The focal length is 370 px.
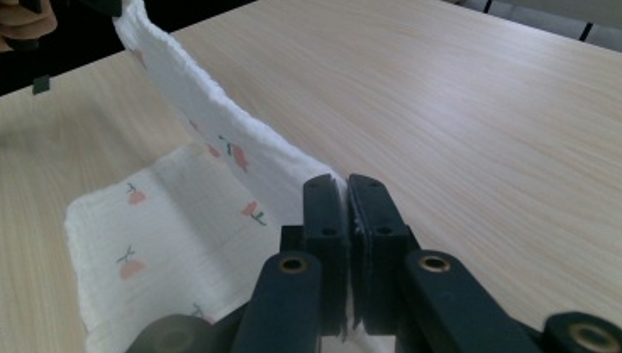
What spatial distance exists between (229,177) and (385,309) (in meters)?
0.258

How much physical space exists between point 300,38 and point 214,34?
0.136 metres

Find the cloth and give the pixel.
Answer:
(205,123)

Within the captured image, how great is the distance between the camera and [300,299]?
0.060 metres

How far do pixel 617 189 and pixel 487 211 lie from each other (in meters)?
0.096

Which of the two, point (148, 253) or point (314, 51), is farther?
point (314, 51)

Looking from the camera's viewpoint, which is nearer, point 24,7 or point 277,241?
point 277,241

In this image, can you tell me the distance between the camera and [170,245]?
0.900 feet

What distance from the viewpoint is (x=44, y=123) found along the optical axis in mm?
425

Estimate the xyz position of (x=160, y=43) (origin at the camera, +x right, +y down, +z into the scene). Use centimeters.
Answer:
(-8.7, -7.7, 21.2)

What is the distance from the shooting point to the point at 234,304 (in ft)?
0.769

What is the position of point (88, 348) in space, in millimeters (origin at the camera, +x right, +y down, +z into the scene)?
(-139, 107, 225)

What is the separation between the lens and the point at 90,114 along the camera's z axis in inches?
16.72

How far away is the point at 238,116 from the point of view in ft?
0.556

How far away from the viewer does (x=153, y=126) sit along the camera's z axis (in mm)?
389

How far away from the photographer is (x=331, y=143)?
1.101ft

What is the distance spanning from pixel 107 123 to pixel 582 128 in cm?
46.6

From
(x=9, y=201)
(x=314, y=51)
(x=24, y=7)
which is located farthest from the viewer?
(x=314, y=51)
